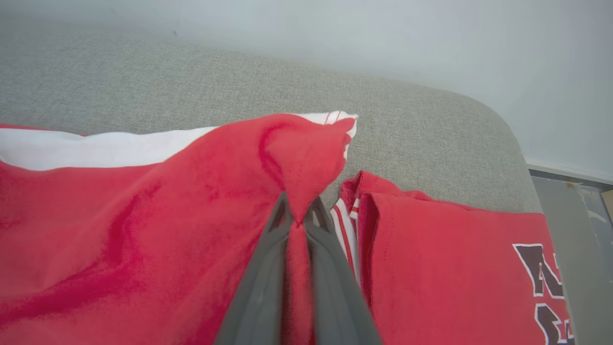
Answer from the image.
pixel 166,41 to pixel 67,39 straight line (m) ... 0.102
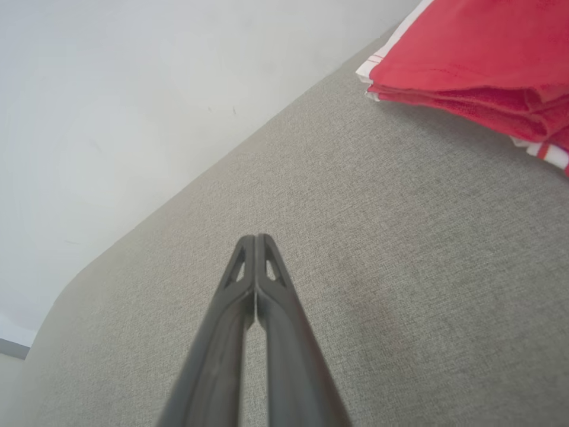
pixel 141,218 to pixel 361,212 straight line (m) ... 0.643
